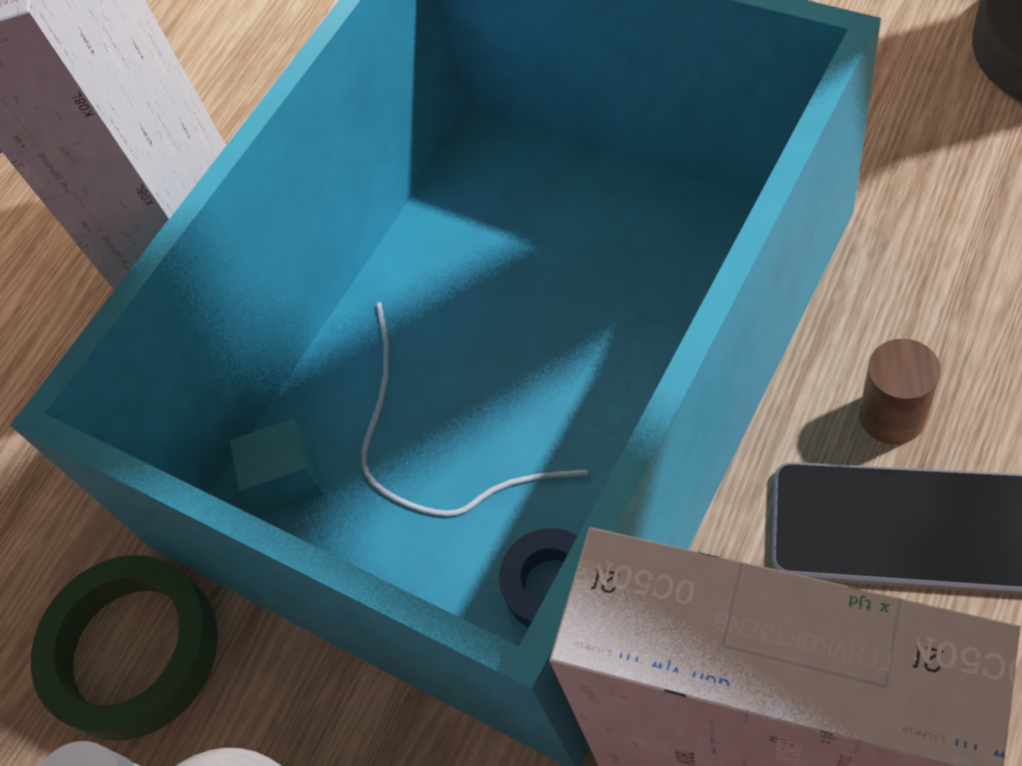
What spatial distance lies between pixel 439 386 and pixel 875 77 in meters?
0.379

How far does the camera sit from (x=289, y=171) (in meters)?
0.701

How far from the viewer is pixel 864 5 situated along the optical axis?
0.863 meters

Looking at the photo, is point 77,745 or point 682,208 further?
point 682,208

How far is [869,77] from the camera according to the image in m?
0.659

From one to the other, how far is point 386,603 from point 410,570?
188 millimetres

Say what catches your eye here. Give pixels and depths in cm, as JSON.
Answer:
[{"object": "cylinder", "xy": [898, 391], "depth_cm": 64.6}]

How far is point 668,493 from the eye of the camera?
582 millimetres

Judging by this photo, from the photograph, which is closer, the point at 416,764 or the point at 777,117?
the point at 416,764

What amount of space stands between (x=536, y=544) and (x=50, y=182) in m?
0.329

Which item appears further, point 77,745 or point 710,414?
point 710,414

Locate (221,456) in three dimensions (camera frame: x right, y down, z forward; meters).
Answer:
(-0.183, 0.046, 0.744)

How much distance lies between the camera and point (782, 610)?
43.6 centimetres

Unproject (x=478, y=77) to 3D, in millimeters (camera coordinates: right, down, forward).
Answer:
(-23, -216, 834)

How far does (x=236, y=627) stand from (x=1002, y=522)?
443mm

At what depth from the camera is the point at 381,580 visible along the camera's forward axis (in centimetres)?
51.8

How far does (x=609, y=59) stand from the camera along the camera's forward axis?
0.747 meters

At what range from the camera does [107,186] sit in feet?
2.085
